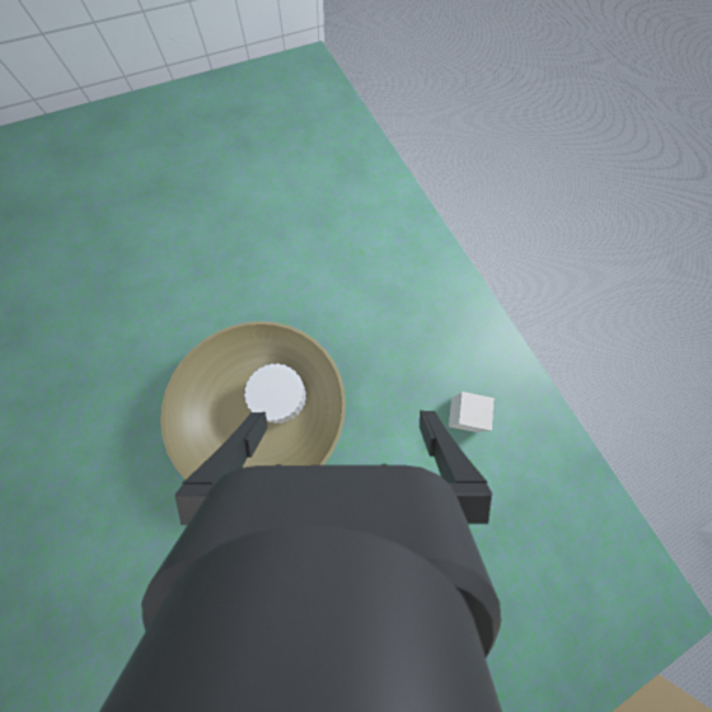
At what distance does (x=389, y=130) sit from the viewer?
172.8cm

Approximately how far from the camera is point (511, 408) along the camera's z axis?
346mm

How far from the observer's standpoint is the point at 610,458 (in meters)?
1.277

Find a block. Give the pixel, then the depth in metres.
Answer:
(471, 412), 0.311 metres

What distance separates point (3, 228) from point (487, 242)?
161.7cm

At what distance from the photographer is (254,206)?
1.329 feet

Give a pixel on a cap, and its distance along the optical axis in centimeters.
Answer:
(276, 393), 30.2 centimeters

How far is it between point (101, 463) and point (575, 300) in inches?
68.75

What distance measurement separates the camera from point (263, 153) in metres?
0.431

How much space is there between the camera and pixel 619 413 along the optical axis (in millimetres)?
1333

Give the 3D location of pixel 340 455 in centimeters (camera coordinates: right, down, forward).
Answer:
(-1.6, 9.9, 32.3)

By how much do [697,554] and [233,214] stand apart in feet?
6.070

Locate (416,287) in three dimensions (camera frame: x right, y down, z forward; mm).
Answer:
(71, -80, 383)

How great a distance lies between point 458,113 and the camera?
1.791 m

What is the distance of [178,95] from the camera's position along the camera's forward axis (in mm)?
453

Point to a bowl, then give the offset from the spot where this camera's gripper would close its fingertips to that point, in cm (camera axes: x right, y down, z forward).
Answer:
(221, 406), offset (-12.8, 1.7, 15.7)

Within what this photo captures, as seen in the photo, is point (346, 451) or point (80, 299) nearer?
point (346, 451)

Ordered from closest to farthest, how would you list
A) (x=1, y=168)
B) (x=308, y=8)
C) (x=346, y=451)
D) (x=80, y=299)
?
(x=346, y=451) → (x=80, y=299) → (x=1, y=168) → (x=308, y=8)

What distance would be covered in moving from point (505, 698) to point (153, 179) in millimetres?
652

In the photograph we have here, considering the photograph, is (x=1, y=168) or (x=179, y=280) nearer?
(x=179, y=280)
